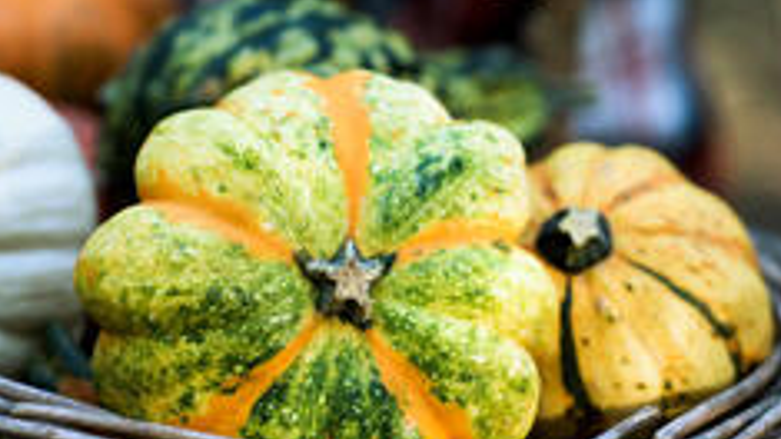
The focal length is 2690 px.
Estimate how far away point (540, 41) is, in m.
0.838
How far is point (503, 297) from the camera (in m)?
0.634
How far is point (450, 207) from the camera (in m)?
0.646
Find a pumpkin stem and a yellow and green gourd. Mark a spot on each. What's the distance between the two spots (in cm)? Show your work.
Pumpkin stem: at (347, 284), depth ≈ 62.7 cm
Yellow and green gourd: at (324, 274), depth ≈ 62.9 cm
Offset in the image plane ≈ 0.6 cm
Depth offset = 62.9 − 62.7 = 0.2 cm
Total distance = √(offset in the image plane² + depth offset²) = √(0.6² + 0.2²) = 0.6 cm
